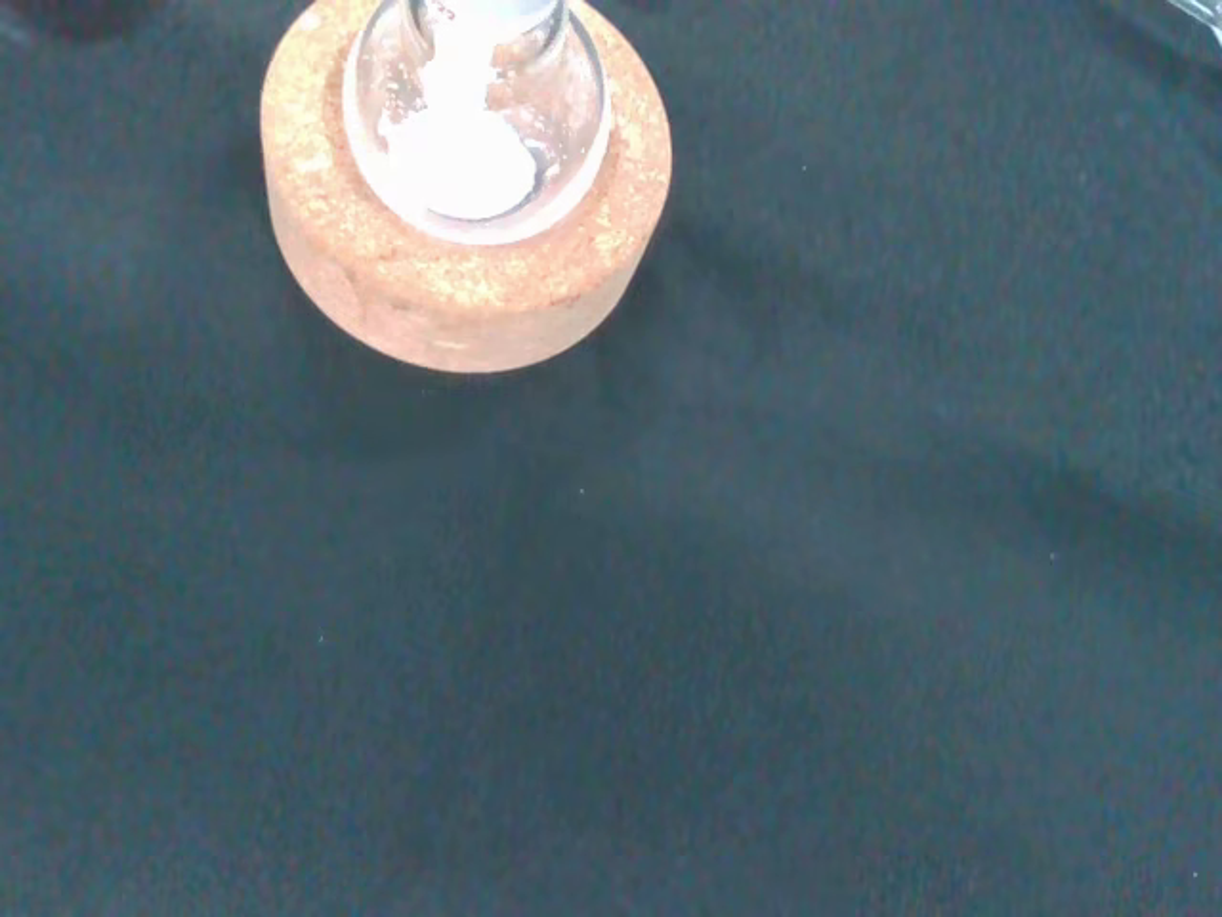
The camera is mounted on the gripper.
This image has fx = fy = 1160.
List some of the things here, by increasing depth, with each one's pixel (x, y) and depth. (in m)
- clear plastic object: [472, 121], 0.207 m
- round cork ring stand: [413, 297], 0.211 m
- white powder: [466, 161], 0.212 m

